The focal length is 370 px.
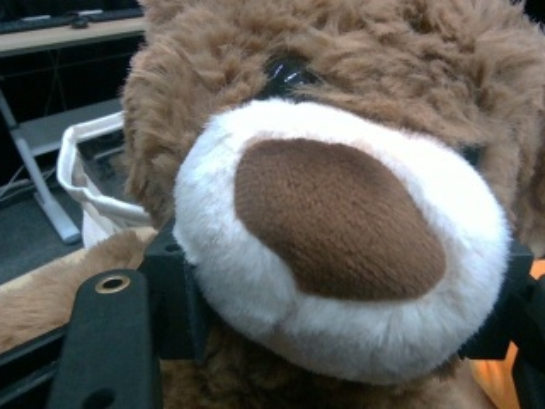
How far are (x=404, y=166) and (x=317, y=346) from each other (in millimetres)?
37

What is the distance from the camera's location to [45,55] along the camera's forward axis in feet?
5.114

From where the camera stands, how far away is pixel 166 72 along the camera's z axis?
0.294 ft

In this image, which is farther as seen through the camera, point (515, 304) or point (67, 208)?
point (67, 208)

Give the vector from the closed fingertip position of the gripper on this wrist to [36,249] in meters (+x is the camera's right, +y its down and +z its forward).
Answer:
(-0.945, 0.171, 1.375)

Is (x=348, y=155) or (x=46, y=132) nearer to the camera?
(x=348, y=155)

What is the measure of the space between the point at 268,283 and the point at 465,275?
1.38 inches

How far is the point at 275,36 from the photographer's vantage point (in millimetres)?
81

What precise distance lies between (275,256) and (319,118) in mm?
28

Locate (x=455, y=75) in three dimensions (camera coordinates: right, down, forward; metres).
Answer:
(0.039, -0.028, 0.078)

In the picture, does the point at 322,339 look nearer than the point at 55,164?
Yes

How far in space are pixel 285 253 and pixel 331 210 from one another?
0.011 m

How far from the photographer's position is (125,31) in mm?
1295

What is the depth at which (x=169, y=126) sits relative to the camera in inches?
3.56

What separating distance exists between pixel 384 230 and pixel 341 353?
0.93 inches

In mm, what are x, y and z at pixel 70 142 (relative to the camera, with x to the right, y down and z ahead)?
(-141, -43, 262)

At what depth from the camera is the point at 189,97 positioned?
3.46 inches

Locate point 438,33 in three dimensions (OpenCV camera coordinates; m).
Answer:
(0.036, -0.037, 0.078)

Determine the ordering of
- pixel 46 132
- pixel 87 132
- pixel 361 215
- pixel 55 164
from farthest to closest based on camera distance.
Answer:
pixel 55 164 → pixel 46 132 → pixel 87 132 → pixel 361 215

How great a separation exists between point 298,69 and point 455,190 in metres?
0.040

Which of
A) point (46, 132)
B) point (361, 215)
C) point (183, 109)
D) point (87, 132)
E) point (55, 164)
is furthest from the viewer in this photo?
point (55, 164)

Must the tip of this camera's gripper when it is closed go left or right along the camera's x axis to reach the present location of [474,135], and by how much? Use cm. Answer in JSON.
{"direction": "right", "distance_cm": 2.9}

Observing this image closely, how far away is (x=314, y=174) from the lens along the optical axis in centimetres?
6.6

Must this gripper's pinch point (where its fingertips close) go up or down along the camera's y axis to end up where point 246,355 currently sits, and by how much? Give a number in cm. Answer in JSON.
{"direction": "down", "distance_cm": 2.6}

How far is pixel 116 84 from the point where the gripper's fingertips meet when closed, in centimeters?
198.4

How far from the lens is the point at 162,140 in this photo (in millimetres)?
91

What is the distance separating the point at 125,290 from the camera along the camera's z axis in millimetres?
69
